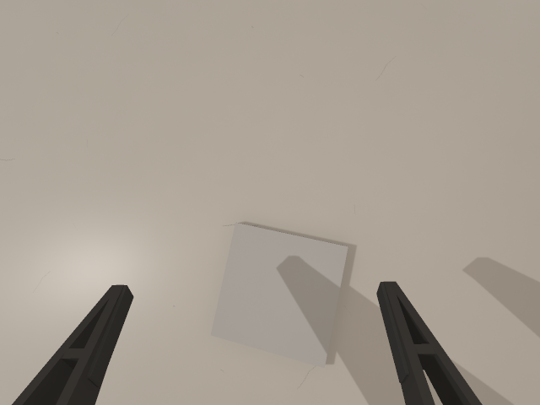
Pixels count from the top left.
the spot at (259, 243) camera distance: 15.6 cm.
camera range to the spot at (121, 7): 19.1 cm.
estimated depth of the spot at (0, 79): 20.3 cm.
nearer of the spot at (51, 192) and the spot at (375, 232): The spot at (375, 232).
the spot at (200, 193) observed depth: 16.9 cm.
